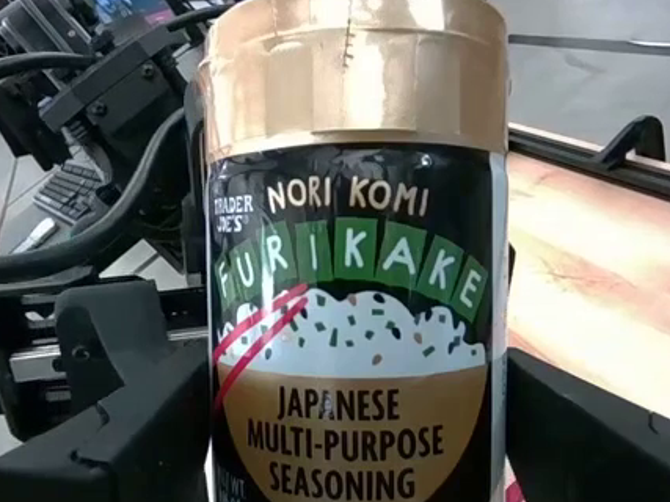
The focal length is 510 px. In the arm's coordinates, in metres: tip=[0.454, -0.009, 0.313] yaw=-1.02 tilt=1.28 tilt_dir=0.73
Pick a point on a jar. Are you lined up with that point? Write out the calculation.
Jar: at (349, 294)
Going straight down, the gripper lands at: (359, 367)
Offset right in the image ≈ 0.013 m
Offset up in the image ≈ -0.014 m (measured in the arm's xy plane; from this camera angle, the point appears above the landing spot)
Image right, in the arm's axes = (cos(yaw), sin(yaw)) = (cos(-1.02), sin(-1.02)) = (0.523, -0.852)
Image up, in the arm's axes = (-sin(yaw), cos(yaw)) = (0.852, 0.523)
Move = offset right × image right + offset up × image up = 0.013 × (0.523, -0.852) + (-0.014) × (0.852, 0.523) = (-0.005, -0.018) m
Target = tip + move = (0.454, -0.009) + (-0.005, -0.018) = (0.449, -0.027) m
Length of the move = √((-0.005)² + (-0.018)²) = 0.019 m
Lined up (within 0.02 m)? 0.019 < 0.02, so yes
